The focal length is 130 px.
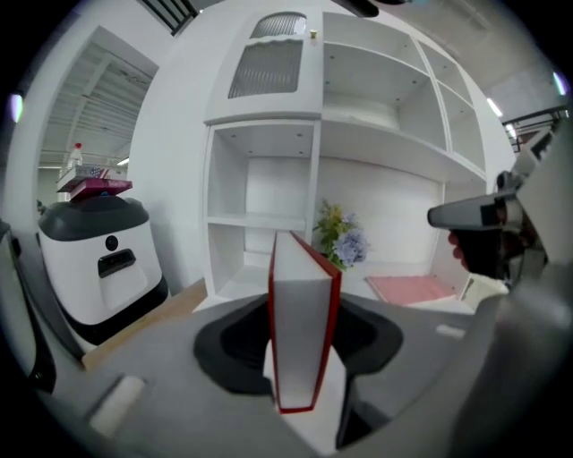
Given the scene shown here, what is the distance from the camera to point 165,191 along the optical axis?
0.585 meters

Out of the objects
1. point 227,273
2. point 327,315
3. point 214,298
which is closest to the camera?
point 327,315

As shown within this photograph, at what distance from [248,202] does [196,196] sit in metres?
0.287

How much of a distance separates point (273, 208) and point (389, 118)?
2.169 feet

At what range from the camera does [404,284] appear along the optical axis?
46.6 cm

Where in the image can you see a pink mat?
(413, 289)

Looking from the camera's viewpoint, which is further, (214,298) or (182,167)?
(182,167)

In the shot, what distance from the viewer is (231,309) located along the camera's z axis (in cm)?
7.4

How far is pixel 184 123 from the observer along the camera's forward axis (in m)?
0.505

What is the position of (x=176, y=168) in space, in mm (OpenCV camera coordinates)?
(-593, -313, 555)

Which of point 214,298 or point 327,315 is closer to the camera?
point 327,315

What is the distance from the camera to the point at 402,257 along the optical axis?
52.7 centimetres

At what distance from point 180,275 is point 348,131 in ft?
3.514

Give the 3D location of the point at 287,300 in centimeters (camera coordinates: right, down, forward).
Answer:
(-0.1, 4.5, 7.8)

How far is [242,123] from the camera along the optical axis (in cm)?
27.1

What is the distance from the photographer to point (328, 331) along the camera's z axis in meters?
0.081

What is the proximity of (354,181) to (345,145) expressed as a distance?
0.559 ft

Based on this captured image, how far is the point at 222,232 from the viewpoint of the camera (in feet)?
1.293
